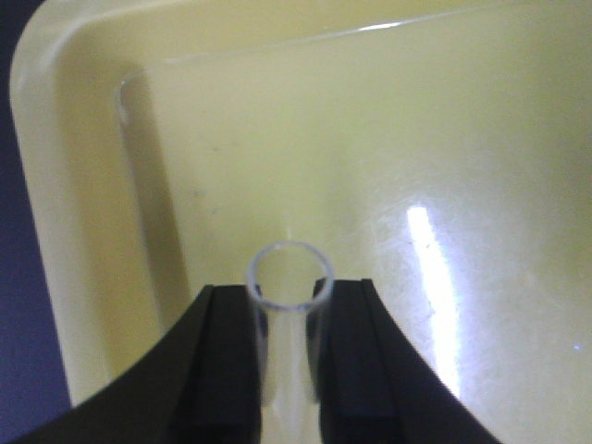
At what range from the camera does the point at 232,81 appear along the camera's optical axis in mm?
179

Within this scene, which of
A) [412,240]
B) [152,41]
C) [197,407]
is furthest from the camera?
[412,240]

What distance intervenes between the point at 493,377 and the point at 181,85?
0.172 meters

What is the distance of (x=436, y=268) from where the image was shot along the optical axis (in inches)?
7.28

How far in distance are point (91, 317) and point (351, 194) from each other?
0.104m

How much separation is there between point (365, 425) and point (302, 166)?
12.2cm

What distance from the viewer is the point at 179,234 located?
0.590ft

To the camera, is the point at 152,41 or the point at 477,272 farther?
the point at 477,272

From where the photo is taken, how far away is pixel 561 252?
18.7cm

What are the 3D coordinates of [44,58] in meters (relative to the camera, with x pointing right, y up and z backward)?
(-0.077, 0.047, -0.148)

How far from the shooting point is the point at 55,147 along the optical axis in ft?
0.495

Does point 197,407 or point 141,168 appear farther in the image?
point 141,168

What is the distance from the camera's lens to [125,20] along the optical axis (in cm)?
15.2

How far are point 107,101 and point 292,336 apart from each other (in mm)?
116

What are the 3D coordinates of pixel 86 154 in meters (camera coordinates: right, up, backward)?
(-0.069, 0.017, -0.159)

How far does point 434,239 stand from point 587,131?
0.249 feet

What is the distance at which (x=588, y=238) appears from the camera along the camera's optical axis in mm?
187

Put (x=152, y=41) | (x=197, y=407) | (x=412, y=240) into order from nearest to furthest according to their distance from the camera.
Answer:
(x=197, y=407) → (x=152, y=41) → (x=412, y=240)

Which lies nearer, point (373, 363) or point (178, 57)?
point (373, 363)

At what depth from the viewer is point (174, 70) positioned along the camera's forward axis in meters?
0.177

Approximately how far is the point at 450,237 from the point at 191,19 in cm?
12.9

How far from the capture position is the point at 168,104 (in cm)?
17.8

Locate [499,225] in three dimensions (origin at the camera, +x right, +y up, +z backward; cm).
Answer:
(8.7, -0.9, -18.6)
